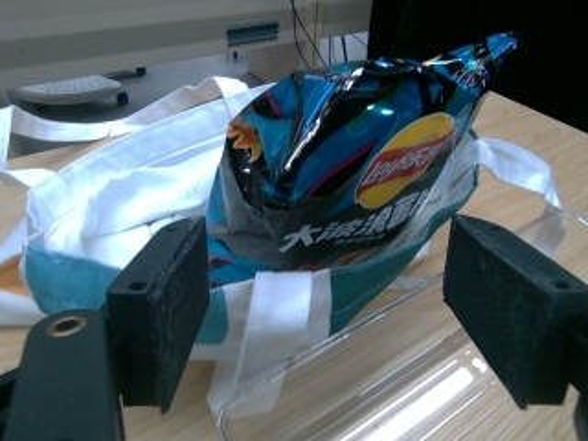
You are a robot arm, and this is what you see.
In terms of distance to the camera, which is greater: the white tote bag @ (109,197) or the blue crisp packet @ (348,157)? The white tote bag
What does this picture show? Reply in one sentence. A robot gripper with two black fingers is in front of a white and teal fabric bag holding a shiny blue Lay's chip bag, with a clear plastic object beside it on a wooden table.
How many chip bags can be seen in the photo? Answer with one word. One
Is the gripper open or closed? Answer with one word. Open
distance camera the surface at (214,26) Approximately 137.1 cm
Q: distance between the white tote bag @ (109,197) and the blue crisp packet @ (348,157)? Approximately 20.8 cm
